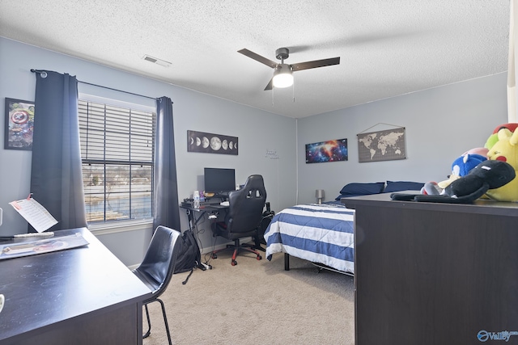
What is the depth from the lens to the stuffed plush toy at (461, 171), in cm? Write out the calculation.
Edge pixels: (438, 187), (480, 154)
Real size across the view ≈ 16.3 cm
Size in pixels = √((480 - 438)² + (187 - 154)²) = 53 px
Focal length ≈ 230 px
Distance from the camera = focal length · real size / size in pixels = 230 · 16.3 / 53 = 70.7 cm
